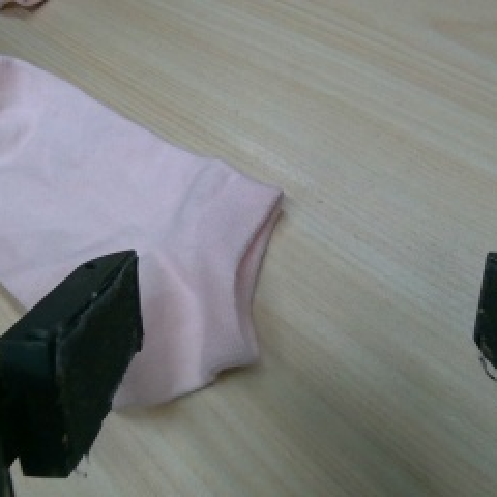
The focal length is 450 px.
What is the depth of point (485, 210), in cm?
14.7
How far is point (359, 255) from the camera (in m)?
0.148
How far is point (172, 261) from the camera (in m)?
0.153
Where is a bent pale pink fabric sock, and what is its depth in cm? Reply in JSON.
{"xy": [50, 183], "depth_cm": 18.0}
